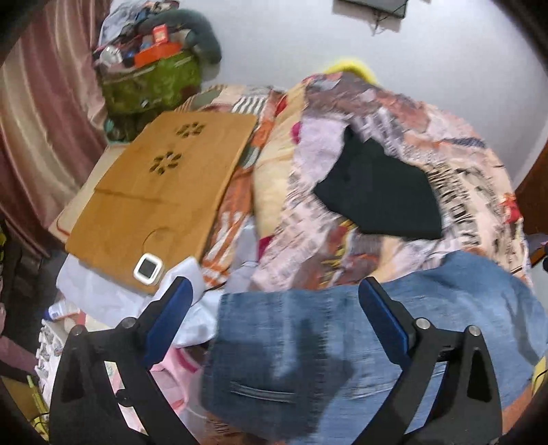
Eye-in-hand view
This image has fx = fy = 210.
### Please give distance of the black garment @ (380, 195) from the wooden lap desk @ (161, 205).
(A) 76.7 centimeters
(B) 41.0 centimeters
(B)

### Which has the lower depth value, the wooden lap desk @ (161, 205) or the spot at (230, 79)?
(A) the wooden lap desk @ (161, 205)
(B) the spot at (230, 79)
(A)

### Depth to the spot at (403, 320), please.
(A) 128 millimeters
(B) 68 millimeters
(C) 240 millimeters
(B)

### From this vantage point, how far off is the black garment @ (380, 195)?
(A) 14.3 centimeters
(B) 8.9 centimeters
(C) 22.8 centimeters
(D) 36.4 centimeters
(D)

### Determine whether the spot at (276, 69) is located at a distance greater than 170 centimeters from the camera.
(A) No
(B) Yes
(A)

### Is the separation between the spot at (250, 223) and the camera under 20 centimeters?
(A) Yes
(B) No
(B)

